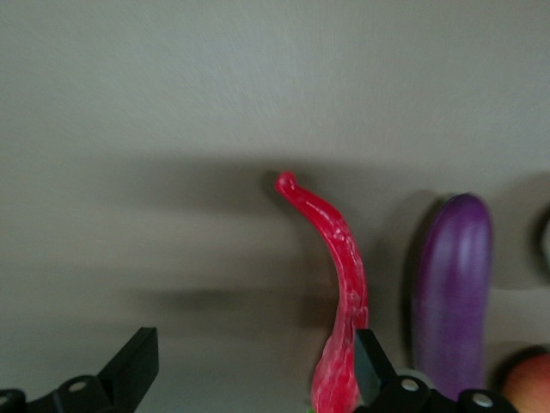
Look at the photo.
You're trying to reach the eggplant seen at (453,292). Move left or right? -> right
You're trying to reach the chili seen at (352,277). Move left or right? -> right
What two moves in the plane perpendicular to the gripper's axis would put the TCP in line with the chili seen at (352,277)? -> right: 52 millimeters, then up: 22 millimeters
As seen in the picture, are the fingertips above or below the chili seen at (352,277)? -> below
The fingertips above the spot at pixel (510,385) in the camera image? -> yes
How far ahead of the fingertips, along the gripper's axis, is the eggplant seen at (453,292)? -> approximately 19 millimeters
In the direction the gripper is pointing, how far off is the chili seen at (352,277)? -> approximately 25 millimeters
